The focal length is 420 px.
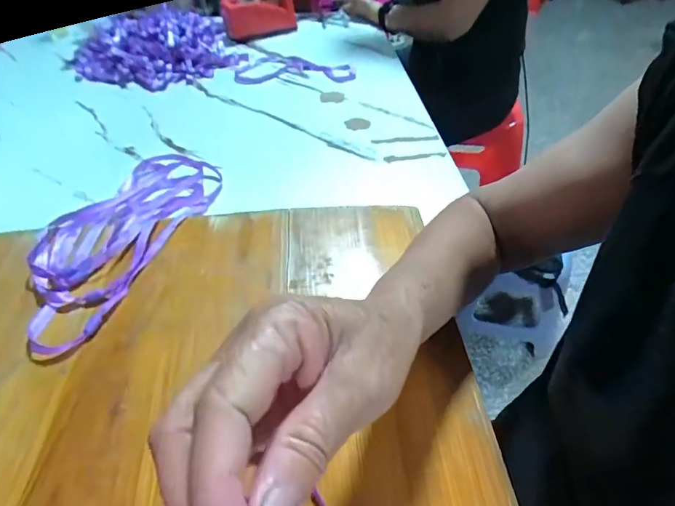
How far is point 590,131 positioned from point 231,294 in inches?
12.26

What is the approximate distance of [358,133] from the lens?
644 mm

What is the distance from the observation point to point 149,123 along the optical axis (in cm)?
68.9

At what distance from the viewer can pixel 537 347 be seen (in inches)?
43.71

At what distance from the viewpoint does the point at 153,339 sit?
34.5cm

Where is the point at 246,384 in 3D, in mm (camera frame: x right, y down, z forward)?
(-29, 43, 140)

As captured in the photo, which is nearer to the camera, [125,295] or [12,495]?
[12,495]

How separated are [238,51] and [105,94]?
265 millimetres

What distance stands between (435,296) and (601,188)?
181 millimetres

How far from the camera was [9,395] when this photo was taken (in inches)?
13.07

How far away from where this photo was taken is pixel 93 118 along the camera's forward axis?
27.78 inches

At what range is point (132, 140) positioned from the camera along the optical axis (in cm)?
64.5

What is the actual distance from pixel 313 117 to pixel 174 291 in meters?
0.393

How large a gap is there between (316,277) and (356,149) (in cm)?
28.5

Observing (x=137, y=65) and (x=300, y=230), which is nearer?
(x=300, y=230)

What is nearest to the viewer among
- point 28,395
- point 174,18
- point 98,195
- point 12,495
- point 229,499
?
point 229,499

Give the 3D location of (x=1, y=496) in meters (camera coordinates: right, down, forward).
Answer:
(-0.214, 0.156, 0.289)

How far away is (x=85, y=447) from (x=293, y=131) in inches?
19.98

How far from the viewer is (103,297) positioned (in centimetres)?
38.0

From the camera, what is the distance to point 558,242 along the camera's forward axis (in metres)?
0.345

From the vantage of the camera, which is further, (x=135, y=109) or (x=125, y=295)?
(x=135, y=109)

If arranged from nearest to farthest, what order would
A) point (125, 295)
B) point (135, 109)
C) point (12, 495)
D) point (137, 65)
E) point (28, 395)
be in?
1. point (12, 495)
2. point (28, 395)
3. point (125, 295)
4. point (135, 109)
5. point (137, 65)

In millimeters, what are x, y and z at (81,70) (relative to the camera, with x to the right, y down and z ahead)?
(-469, -336, 820)
